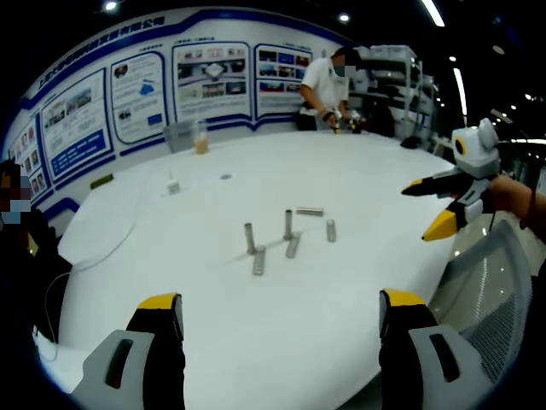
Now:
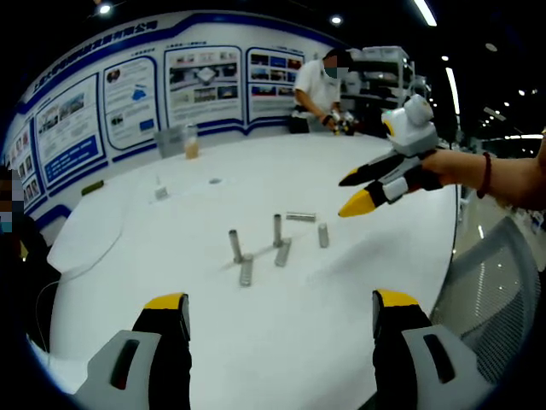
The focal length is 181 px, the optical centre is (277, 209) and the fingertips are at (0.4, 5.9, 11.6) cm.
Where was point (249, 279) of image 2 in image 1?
[262, 270]
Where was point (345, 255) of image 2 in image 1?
[351, 250]
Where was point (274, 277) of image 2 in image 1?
[284, 268]
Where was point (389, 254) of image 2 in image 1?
[393, 249]
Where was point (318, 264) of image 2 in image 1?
[326, 257]
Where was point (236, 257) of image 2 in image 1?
[250, 249]
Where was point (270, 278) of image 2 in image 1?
[281, 269]
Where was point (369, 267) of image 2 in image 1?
[374, 262]
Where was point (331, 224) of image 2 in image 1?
[338, 220]
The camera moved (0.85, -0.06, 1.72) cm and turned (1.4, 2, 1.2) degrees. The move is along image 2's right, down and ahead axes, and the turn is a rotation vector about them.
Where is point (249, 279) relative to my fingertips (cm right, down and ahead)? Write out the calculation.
In image 1: (262, 270)
Lens distortion: small
With the camera's turn undone = (262, 270) rotated by (-1.4, -2, -1.2) degrees = (257, 276)
Disparity in x = 257 - 249 = 8 px, too small to triangulate
Depth ~ 23.9 cm
Right of the camera ~ -3.8 cm
Down from the camera ~ 9.9 cm
From the fingertips = (right, down, depth) - fingertips = (-3.8, 9.9, 23.9) - (0.4, 5.9, 11.6) = (-4.2, 4.0, 12.3) cm
Would the fingertips close on that exact spot? no
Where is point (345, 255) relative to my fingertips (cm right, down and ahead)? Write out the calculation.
In image 1: (351, 250)
Lens distortion: small
With the camera's turn undone = (351, 250) rotated by (-1.4, -2, -1.2) degrees = (345, 253)
Disparity in y = 253 - 255 = -2 px, too small to triangulate
Depth ~ 27.3 cm
Right of the camera ~ 11.0 cm
Down from the camera ~ 7.6 cm
From the fingertips = (right, down, depth) - fingertips = (11.0, 7.6, 27.3) - (0.4, 5.9, 11.6) = (10.6, 1.7, 15.7) cm
Would the fingertips close on that exact spot? no
